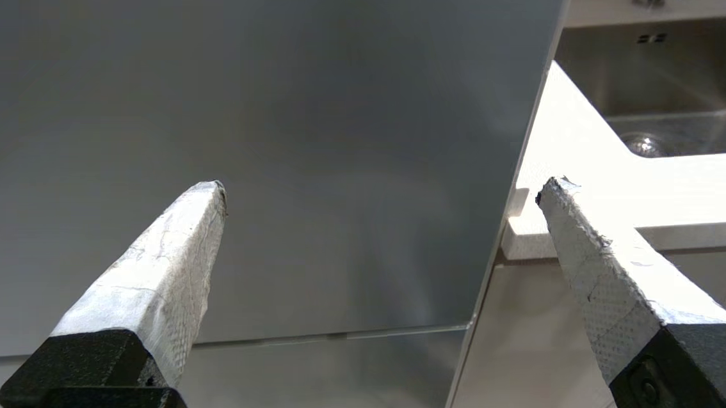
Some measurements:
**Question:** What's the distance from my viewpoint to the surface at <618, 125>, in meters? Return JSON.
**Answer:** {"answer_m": 0.85}

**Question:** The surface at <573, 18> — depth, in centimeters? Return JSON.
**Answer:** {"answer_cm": 75}

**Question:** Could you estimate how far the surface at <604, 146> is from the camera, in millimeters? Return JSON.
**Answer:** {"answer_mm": 473}

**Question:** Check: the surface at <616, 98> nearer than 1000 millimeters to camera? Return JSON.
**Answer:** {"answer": true}

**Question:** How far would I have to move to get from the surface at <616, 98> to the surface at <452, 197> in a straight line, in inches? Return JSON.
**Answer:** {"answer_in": 30}

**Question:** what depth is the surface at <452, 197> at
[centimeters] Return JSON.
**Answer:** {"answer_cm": 25}

